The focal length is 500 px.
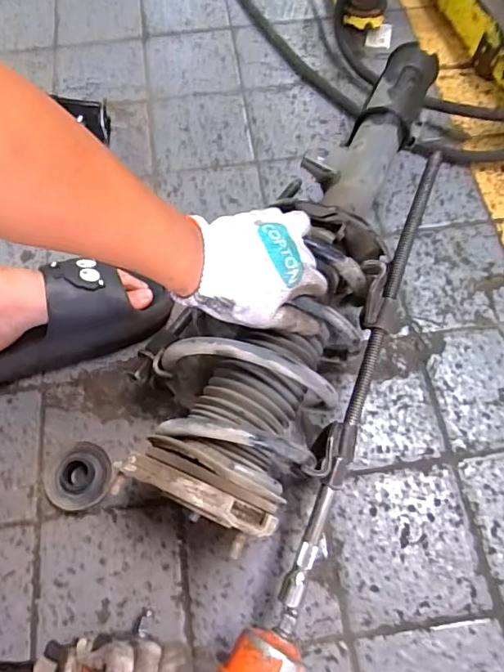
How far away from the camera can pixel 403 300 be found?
645 mm

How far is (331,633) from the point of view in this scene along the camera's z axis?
49.5 cm

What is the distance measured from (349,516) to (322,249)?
28.8 centimetres

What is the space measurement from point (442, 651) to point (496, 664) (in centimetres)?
5.2

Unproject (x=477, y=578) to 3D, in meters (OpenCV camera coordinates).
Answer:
(0.233, 0.251, 0.514)

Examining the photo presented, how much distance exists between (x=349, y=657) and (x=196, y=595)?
162 millimetres

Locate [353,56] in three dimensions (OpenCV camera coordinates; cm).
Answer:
(17.2, -47.3, 84.0)

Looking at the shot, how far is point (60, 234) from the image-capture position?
315 millimetres

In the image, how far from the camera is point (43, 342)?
585 mm

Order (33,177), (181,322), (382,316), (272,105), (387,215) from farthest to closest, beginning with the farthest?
1. (272,105)
2. (387,215)
3. (181,322)
4. (382,316)
5. (33,177)

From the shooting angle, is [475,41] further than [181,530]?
Yes

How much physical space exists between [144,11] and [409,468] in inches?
35.04

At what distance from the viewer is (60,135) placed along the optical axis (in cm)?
28.1

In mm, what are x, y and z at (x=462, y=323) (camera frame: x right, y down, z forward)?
(269, -16, 633)

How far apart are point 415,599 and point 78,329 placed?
46.8cm

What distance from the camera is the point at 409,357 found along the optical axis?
617mm

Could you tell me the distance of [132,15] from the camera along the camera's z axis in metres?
0.908

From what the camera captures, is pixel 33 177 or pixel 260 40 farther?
pixel 260 40

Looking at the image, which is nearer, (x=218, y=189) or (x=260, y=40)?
(x=218, y=189)

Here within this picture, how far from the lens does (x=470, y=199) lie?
0.710 m

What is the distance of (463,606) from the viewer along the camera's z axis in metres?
0.504

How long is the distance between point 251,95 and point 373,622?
29.62 inches

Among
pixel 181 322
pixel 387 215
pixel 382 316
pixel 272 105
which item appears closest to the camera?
pixel 382 316
